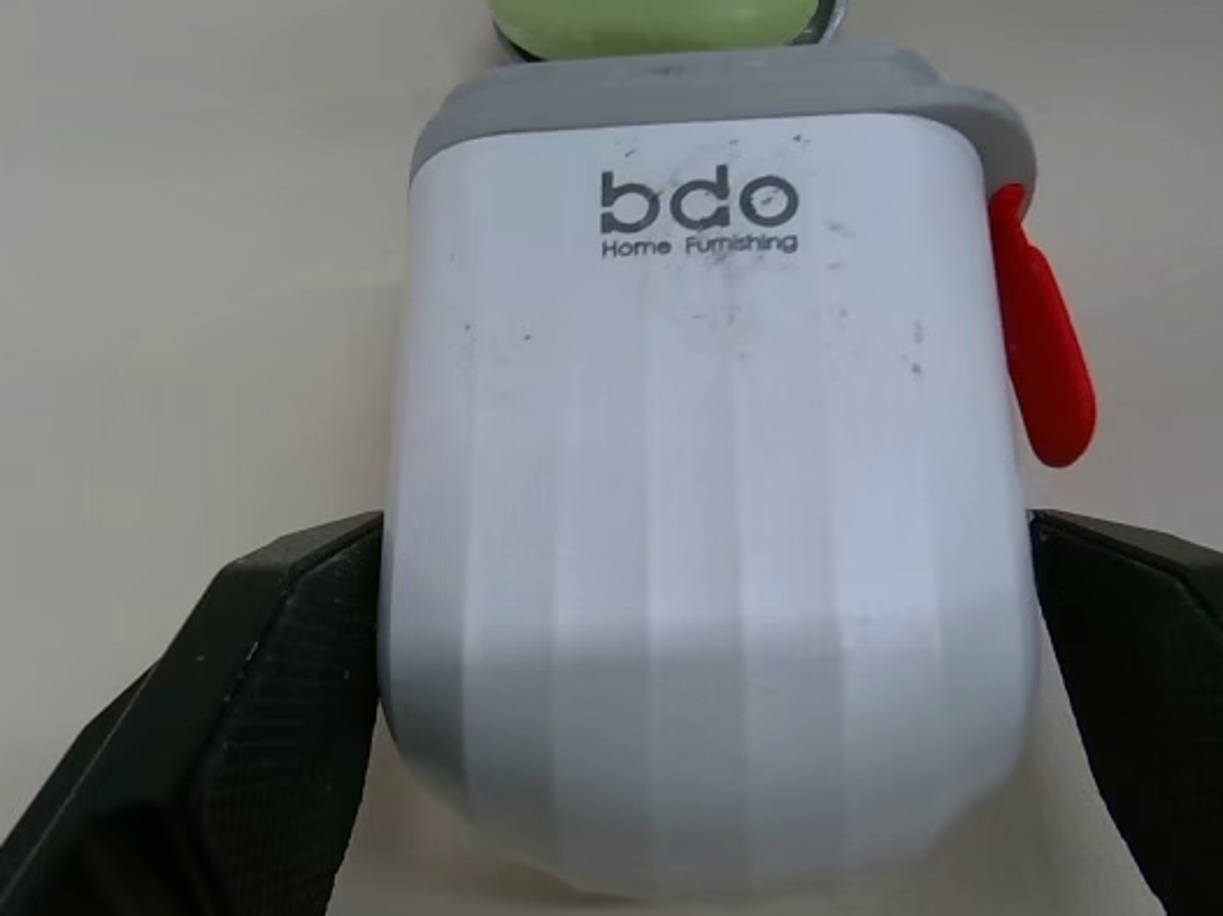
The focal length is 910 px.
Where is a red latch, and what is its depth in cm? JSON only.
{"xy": [1047, 366], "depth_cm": 10.1}
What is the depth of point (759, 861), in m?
0.077
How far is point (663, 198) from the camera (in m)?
0.086
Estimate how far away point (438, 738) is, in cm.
7.5
